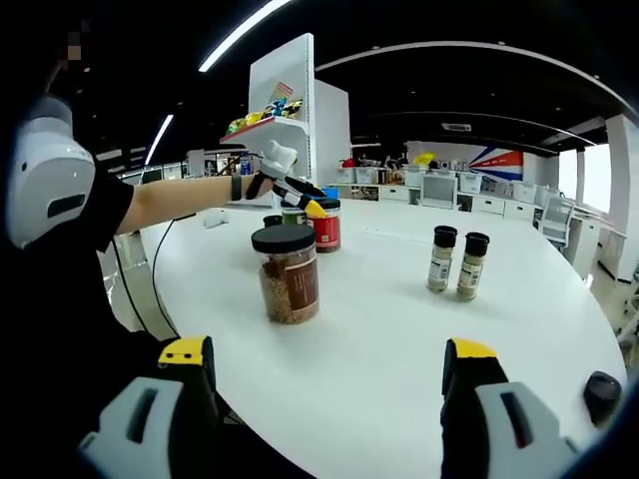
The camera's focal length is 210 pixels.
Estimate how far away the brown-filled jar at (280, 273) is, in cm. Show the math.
Actual size ≈ 7.6 cm
Edges: (260, 278), (317, 267)
Size in the image = √((317 - 260)² + (278 - 267)²) = 58 px
Distance = focal length × actual size / size in the image = 210 × 7.6 / 58 = 27.5 cm
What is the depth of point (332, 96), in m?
3.041
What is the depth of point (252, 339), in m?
0.241
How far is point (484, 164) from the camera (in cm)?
584.5
